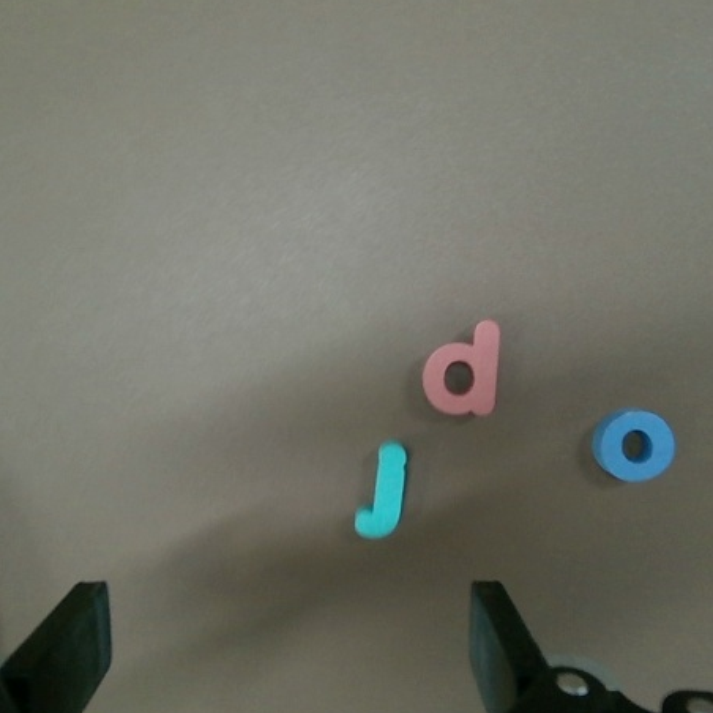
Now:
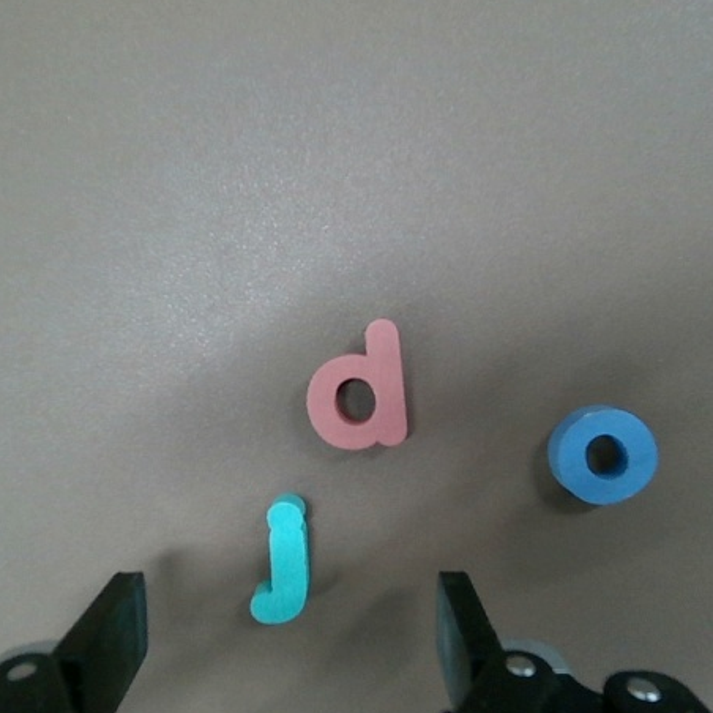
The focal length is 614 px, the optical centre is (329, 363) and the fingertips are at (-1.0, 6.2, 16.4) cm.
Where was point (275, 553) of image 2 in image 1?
[379, 483]
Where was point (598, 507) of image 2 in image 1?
[626, 483]
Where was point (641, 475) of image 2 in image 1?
[660, 463]
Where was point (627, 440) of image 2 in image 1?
[653, 436]
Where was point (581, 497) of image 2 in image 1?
[614, 474]
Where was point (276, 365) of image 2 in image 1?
[401, 343]
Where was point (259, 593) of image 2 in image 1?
[362, 513]
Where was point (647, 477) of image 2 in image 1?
[665, 465]
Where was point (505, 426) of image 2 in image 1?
[565, 414]
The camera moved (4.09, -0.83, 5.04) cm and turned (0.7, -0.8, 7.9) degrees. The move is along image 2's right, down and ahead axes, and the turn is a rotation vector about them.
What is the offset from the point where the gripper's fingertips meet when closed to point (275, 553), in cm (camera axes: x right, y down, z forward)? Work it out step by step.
Match in image 1: (379, 483)
Lens distortion: small
Corrected for the turn = (379, 483) rotated by (-0.7, 0.8, -7.9) degrees = (404, 482)
Shift in x = 404 - 275 = 129 px
Pixels from centre = 404 - 329 = 75 px
Depth = (focal length * move right - pixels from centre * move ahead) / shift = (614 * 4.09 - 75 * 5.04) / 129 = (2511.26 - 378) / 129 = 2133.26 / 129 = 16.5 cm
Right of the camera = (x - centre x) * depth / focal length = (275 - 329) * 16.5 / 614 = -1.5 cm
Down from the camera = (y - centre y) * depth / focal length = (553 - 363) * 16.5 / 614 = 5.1 cm
From the fingertips = (right, down, depth) - fingertips = (-1.5, 5.1, 16.5) - (-1.0, 6.2, 16.4) = (-0.5, -1.1, 0.1) cm
Between the fingers? maybe
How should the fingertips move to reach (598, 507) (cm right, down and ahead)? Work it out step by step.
Match in image 1: (626, 483)
Lens distortion: small
Corrected for the turn = (626, 483) rotated by (-0.7, 0.8, -7.9) degrees = (652, 449)
Shift in y = 449 - 507 = -58 px
Pixels from centre = 449 - 363 = 86 px
Depth = (focal length * move down - pixels from centre * move ahead) / shift = (614 * (-0.83) - 86 * 5.04) / (-58) = (-509.62 - 433.44) / (-58) = -943.06 / (-58) = 16.3 cm
Right of the camera = (x - centre x) * depth / focal length = (598 - 329) * 16.3 / 614 = 7.1 cm
Down from the camera = (y - centre y) * depth / focal length = (507 - 363) * 16.3 / 614 = 3.8 cm
From the fingertips = (right, down, depth) - fingertips = (7.1, 3.8, 16.3) - (-1.0, 6.2, 16.4) = (8.1, -2.4, -0.1) cm
Between the fingers? no
